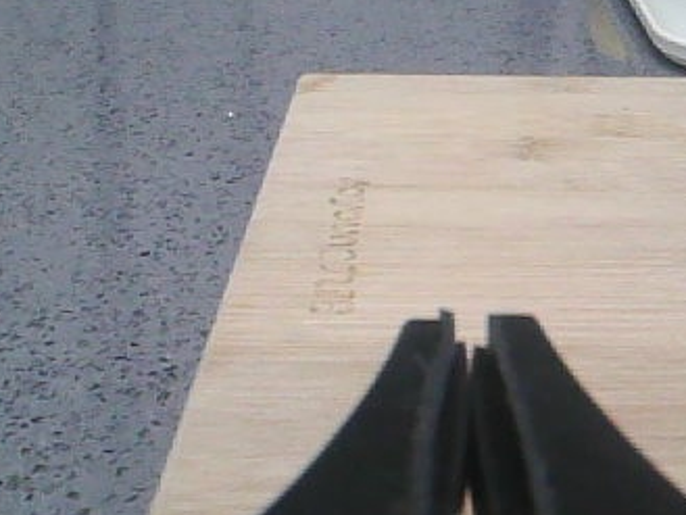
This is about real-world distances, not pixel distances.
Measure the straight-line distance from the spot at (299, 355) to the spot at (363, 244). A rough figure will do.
around 5 cm
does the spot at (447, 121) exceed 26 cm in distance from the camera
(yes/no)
yes
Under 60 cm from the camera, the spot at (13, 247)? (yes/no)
yes
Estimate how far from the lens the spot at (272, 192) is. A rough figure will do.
around 30 cm
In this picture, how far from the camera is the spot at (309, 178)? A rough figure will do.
around 31 cm
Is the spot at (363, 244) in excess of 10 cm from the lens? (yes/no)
yes
